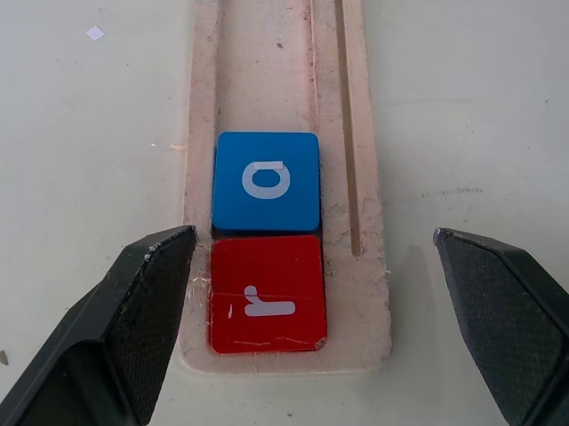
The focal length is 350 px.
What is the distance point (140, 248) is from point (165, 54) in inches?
3.05

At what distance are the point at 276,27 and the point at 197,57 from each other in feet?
0.098

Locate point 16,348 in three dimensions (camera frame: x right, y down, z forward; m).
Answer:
(-0.074, 0.037, 0.095)

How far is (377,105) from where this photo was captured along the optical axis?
0.377ft

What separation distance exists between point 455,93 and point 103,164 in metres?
0.118

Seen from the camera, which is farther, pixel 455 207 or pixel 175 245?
pixel 455 207

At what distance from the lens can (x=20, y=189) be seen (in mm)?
108

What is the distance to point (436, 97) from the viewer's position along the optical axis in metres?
0.116

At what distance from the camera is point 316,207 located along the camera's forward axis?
0.326 feet

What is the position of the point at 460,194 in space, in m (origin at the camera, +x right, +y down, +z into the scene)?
(0.055, -0.006, 0.109)

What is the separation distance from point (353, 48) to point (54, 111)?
0.333ft

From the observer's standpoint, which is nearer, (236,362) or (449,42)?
(236,362)

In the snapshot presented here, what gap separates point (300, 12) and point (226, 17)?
2.6 centimetres

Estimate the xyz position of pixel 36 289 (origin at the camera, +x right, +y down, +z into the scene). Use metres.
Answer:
(-0.072, 0.022, 0.100)

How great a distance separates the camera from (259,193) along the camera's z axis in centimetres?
10.1

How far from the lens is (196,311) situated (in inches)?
3.76

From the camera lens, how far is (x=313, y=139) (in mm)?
106

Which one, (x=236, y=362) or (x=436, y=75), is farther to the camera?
(x=436, y=75)

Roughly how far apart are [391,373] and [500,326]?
0.032 meters

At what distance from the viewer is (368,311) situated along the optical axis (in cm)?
9.6

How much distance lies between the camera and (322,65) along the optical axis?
11.6 cm
